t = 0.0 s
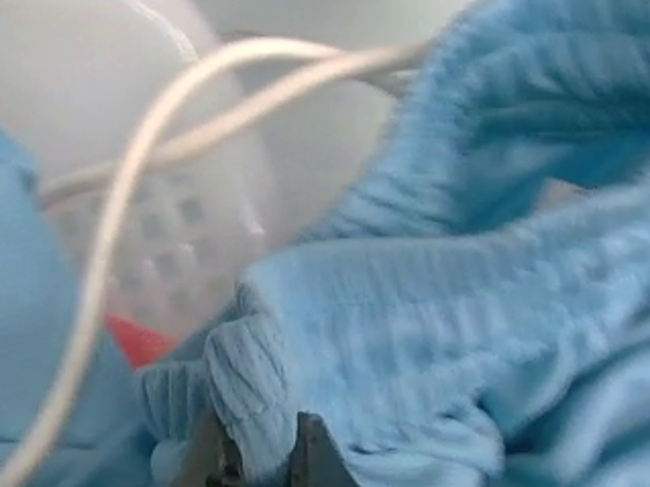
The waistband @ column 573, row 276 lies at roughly 16 centimetres from the camera.
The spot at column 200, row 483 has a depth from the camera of 10 centimetres.
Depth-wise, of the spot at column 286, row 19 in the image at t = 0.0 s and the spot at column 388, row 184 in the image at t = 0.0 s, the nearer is the spot at column 388, row 184 in the image at t = 0.0 s.
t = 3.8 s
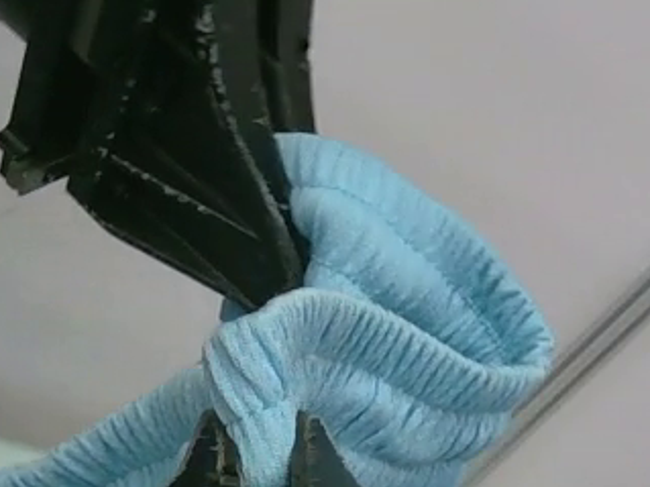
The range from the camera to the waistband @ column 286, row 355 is 13 centimetres.
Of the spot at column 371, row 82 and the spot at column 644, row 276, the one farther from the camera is the spot at column 644, row 276.
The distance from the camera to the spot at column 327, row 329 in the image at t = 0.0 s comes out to 14 centimetres.
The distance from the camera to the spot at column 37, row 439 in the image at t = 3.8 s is 81 centimetres.
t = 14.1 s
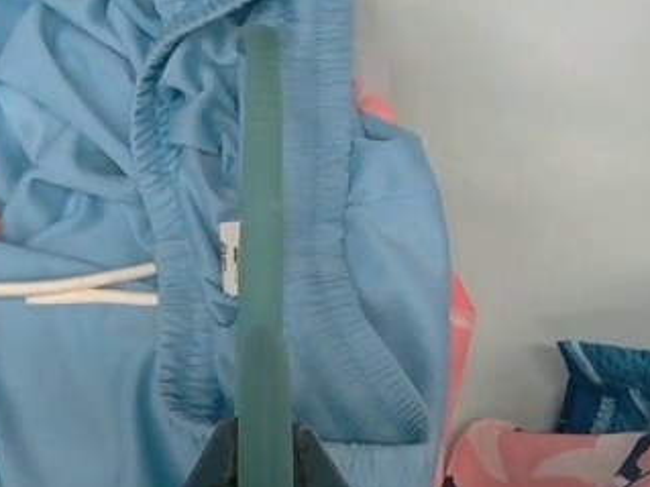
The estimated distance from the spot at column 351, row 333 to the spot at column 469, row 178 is 22 centimetres.
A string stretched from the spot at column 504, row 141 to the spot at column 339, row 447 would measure 31 centimetres.
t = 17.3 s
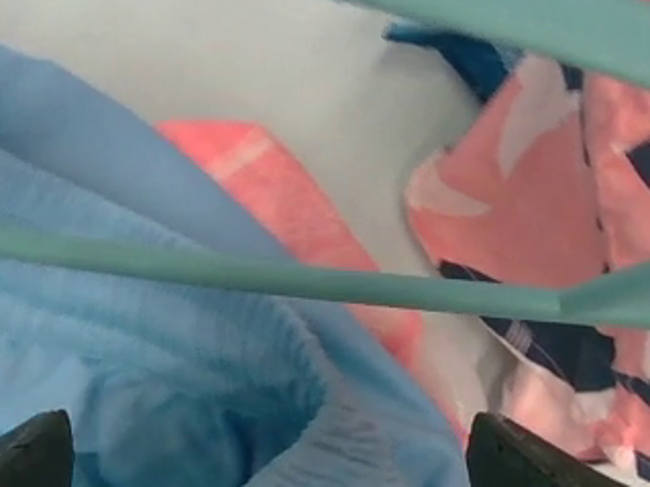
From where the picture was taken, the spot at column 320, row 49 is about 40 centimetres away.
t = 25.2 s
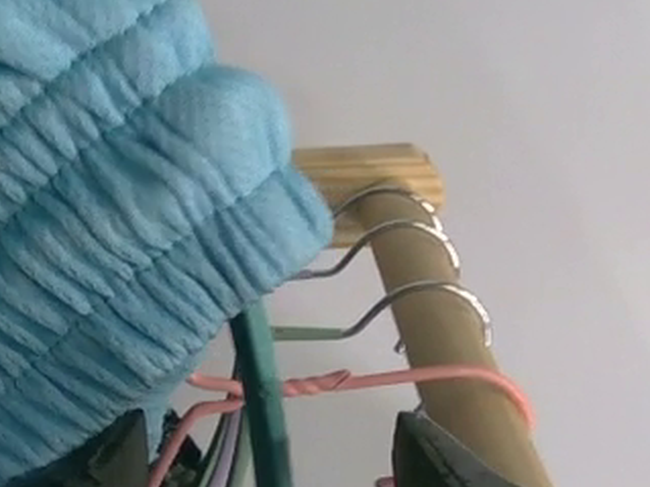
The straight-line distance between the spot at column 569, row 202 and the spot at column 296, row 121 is 16 centimetres.
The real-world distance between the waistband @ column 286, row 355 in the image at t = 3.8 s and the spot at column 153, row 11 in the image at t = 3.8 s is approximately 10 centimetres.
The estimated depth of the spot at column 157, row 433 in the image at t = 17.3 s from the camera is 22 centimetres.
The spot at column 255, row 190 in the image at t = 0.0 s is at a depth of 21 centimetres.
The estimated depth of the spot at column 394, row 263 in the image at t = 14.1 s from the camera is 35 centimetres.
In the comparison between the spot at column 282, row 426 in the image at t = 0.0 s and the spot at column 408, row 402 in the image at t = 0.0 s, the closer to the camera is the spot at column 282, row 426 in the image at t = 0.0 s.
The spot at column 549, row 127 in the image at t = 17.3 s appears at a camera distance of 32 centimetres.
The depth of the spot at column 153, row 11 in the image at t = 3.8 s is 19 centimetres.
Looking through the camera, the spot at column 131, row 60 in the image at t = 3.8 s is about 20 centimetres away.
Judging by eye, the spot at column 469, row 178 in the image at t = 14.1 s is 52 centimetres from the camera.
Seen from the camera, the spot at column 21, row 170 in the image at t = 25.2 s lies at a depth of 12 centimetres.
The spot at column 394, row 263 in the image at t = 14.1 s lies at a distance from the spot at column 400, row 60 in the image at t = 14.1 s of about 20 centimetres.
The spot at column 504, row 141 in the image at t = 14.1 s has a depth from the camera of 53 centimetres.
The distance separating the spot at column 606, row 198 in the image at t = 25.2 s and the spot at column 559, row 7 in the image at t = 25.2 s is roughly 11 centimetres.
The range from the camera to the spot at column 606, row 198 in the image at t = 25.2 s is 48 centimetres.
